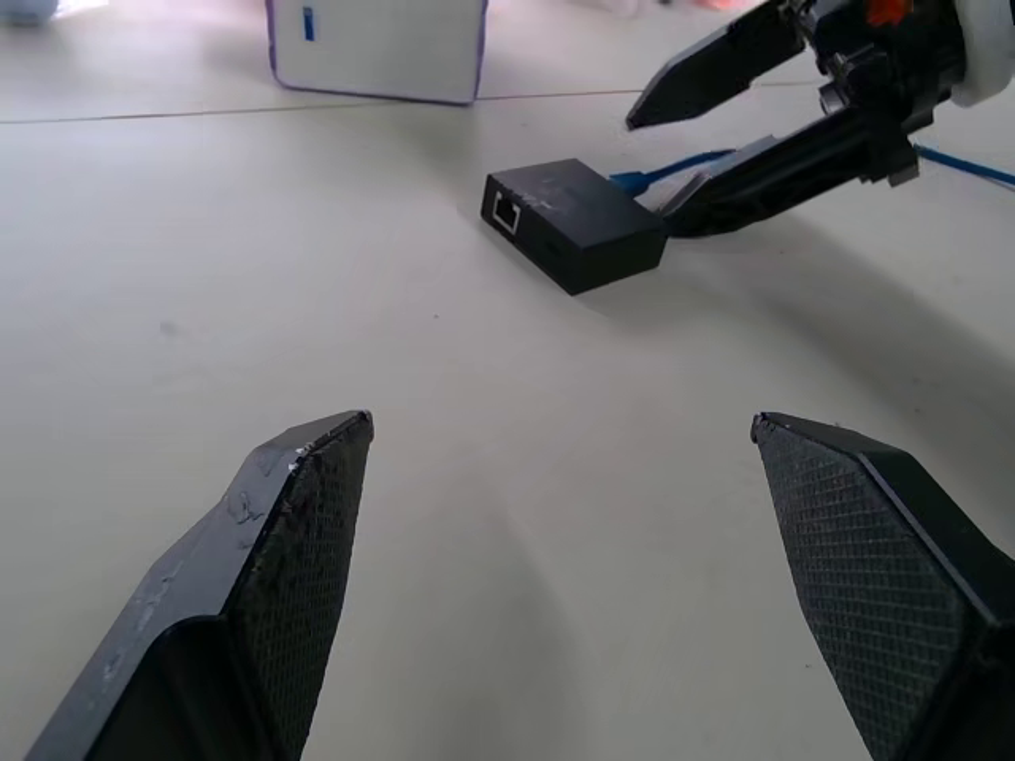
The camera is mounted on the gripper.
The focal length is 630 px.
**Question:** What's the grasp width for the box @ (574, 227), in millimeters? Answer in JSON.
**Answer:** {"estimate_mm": 62}

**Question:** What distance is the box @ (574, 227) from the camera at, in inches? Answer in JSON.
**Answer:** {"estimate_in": 8.3}

